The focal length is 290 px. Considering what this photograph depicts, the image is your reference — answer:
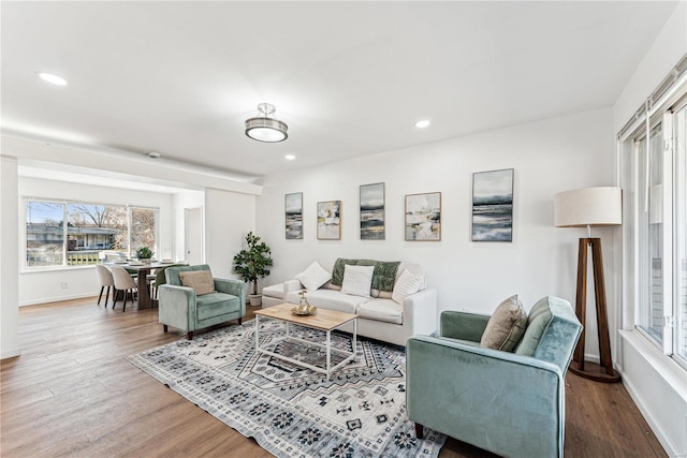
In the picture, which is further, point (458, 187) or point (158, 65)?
point (458, 187)

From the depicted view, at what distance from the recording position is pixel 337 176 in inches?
193

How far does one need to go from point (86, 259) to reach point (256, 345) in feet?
18.7

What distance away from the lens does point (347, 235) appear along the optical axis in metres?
4.78

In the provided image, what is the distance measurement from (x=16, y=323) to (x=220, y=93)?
342 centimetres

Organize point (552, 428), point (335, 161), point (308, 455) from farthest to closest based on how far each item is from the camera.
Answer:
point (335, 161), point (308, 455), point (552, 428)

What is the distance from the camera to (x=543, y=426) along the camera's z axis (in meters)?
1.45

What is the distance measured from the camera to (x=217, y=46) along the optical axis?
193 centimetres

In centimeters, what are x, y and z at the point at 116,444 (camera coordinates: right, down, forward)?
(-141, 134, 183)

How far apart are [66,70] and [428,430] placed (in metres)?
3.66

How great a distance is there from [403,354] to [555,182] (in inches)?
97.6

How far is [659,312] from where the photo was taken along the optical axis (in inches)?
84.5

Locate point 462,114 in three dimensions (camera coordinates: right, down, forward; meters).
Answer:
(1.23, -1.19, 3.04)

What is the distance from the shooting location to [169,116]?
3.03 metres

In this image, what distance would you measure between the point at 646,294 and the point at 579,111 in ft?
6.01

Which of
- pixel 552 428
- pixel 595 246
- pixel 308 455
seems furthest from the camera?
pixel 595 246

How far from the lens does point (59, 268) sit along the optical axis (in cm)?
596

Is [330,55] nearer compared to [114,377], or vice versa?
[330,55]

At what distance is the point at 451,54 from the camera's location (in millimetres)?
2029

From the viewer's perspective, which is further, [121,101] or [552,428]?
[121,101]

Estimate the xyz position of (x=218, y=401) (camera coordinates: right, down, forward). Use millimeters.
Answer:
(-975, 1347, 2285)

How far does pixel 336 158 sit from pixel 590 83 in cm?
317

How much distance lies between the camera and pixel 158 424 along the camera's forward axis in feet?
6.65
